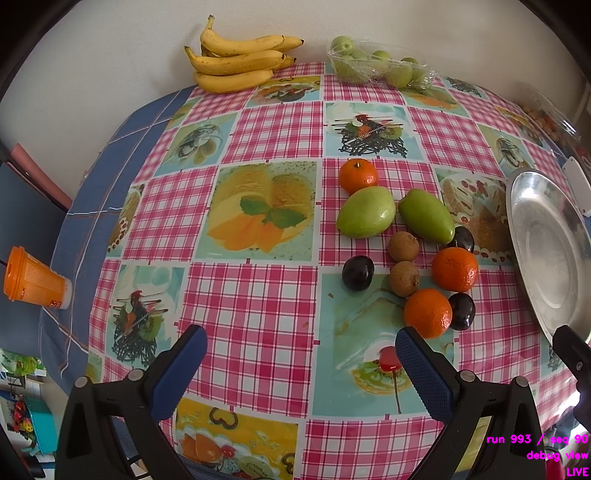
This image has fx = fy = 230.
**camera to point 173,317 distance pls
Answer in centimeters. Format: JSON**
{"value_cm": 18.7}

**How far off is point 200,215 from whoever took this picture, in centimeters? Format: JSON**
{"value_cm": 22.7}

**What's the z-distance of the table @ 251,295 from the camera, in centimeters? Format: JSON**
{"value_cm": 18.6}

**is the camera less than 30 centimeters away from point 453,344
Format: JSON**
{"value": true}

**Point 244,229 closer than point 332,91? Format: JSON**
{"value": true}

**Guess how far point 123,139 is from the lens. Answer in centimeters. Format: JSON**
{"value_cm": 36.5}

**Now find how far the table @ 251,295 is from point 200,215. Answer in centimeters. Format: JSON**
{"value_cm": 11.2}

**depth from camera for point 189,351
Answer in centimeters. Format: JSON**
{"value_cm": 8.5}

